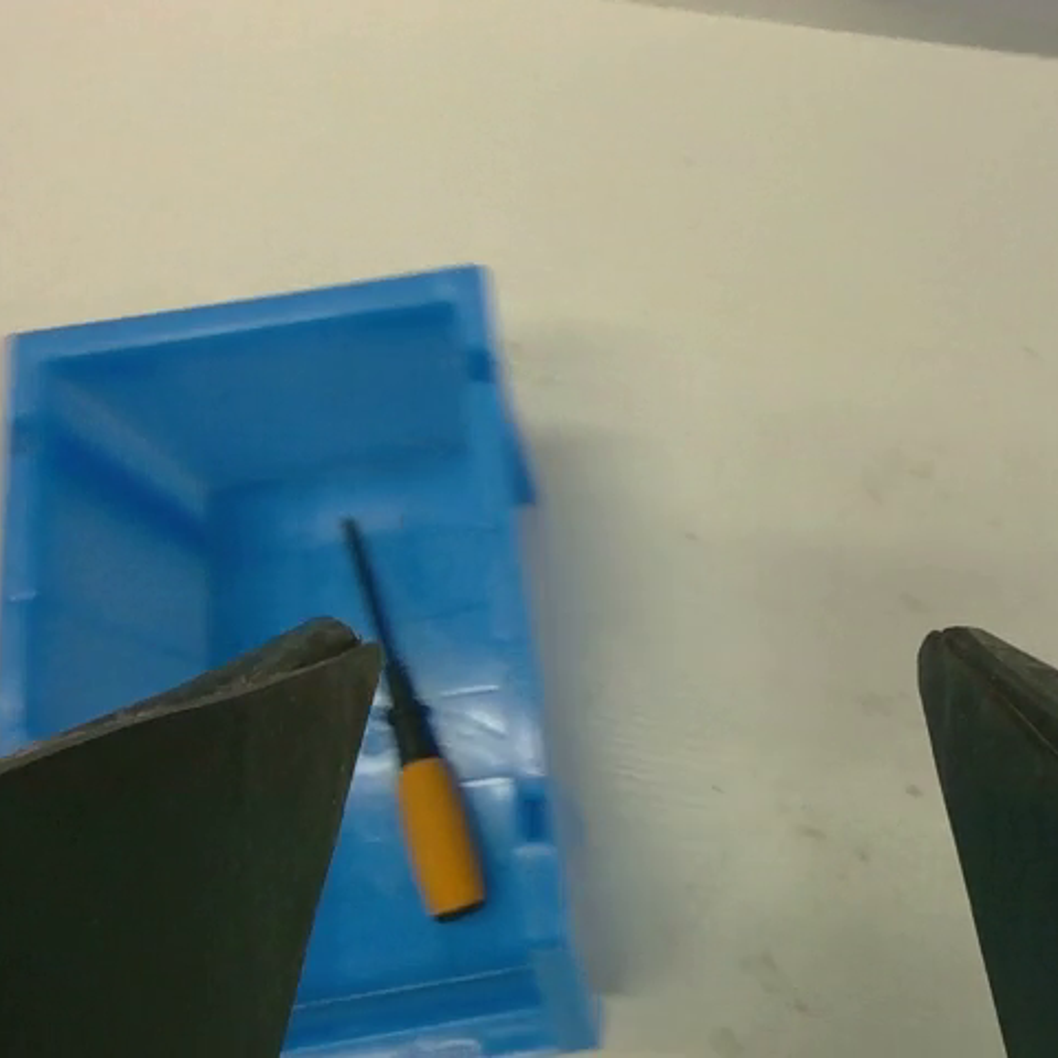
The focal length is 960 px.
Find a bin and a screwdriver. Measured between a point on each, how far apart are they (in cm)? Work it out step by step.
Bin: at (109, 578), depth ≈ 31.5 cm
Screwdriver: at (437, 821), depth ≈ 33.6 cm
Difference in the image plane ≈ 13.5 cm
Depth difference = 33.6 - 31.5 = 2.1 cm
Total distance = sqrt(difference in the image plane^2 + depth difference^2) = sqrt(13.5^2 + 2.1^2) = 13.7 cm
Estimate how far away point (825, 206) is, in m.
0.446
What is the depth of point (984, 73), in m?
0.470
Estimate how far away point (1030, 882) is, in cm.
10.8
